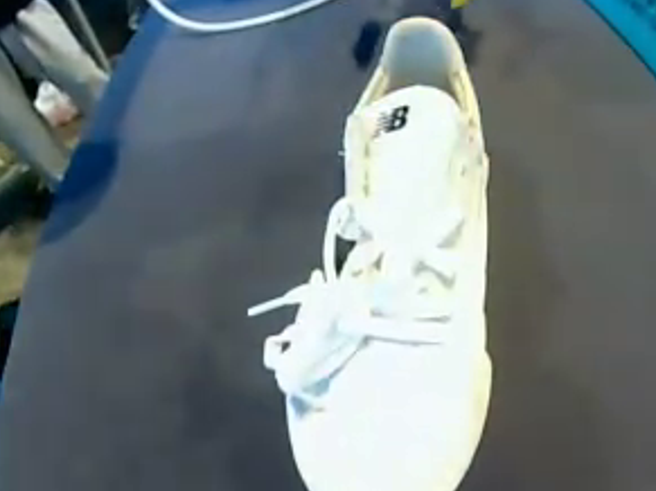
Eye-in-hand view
Q1. Could you estimate how far the point at (530, 82) is from the camera in mm?
A1. about 419 millimetres

Q2. Looking at this photo, what's the depth of the point at (388, 402) in mm?
A2. about 188 millimetres

Q3. Which has more distance from the camera: the point at (433, 32) or the point at (12, 201)?
A3. the point at (12, 201)

Q4. Give an estimate of the distance between the point at (388, 402) and the point at (12, 201). I need it in mm.
A4. about 2187 millimetres

Q5. Can you tell how far the point at (93, 422) is from the camera in mm?
A5. about 275 millimetres

Q6. What's the depth of the point at (492, 386) in this frame in mm?
A6. about 249 millimetres

Q7. how far away is the point at (23, 228) from the camera in this shot
I need it in mm.
A7. about 1666 millimetres

